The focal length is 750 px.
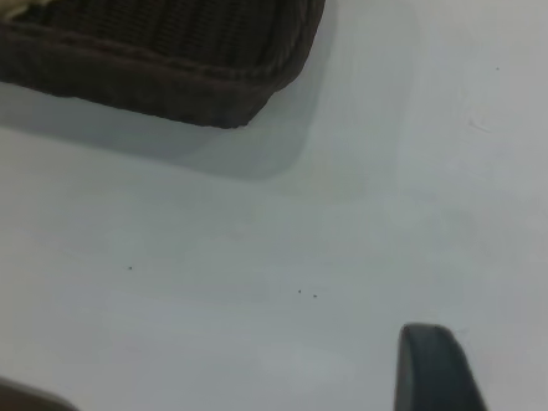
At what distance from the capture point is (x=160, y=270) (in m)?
0.467

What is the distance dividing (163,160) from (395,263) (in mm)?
167

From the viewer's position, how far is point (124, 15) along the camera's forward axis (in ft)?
1.848

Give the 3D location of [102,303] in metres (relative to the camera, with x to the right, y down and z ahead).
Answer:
(-0.103, 0.059, 0.454)

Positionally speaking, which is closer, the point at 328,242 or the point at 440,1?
the point at 328,242

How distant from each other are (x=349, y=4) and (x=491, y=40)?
0.359 ft

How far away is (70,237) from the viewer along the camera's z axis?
1.559 ft

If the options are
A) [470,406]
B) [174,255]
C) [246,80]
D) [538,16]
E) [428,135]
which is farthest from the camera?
[538,16]

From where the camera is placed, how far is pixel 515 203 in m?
0.503

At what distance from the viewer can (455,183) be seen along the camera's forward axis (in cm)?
50.9

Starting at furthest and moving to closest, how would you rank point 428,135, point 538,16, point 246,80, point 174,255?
point 538,16 → point 428,135 → point 174,255 → point 246,80

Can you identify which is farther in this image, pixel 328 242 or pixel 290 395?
pixel 328 242

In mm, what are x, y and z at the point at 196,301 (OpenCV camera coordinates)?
(-47, 58, 458)

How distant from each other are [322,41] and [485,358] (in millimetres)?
258

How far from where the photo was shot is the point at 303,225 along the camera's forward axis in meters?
0.488

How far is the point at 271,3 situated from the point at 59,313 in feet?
0.919

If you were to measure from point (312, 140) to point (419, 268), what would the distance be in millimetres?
115

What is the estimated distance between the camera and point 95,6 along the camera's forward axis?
1.859 feet

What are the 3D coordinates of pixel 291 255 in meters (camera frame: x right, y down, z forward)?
(0.011, 0.031, 0.476)

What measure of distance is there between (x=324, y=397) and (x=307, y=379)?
0.046 feet

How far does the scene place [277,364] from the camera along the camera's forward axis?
44.1cm

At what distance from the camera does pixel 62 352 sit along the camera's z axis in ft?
1.438

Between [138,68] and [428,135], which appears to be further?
[428,135]
